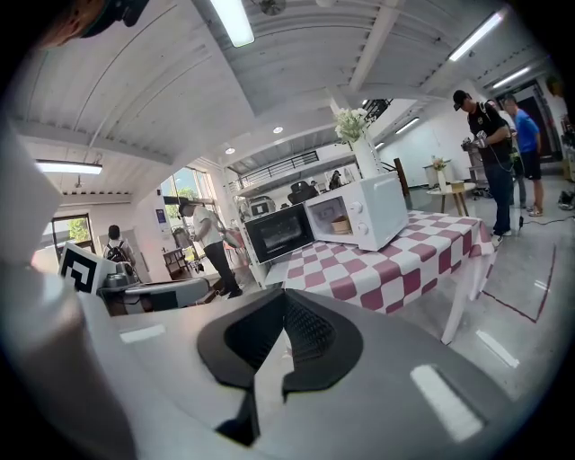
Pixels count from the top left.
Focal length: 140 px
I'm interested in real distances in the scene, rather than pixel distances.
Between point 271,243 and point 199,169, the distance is 6.82m.
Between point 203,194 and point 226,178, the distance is 5.21m.
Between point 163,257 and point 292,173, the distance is 3.88m.
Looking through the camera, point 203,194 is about 5.71m away.
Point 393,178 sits 0.45m from the camera.
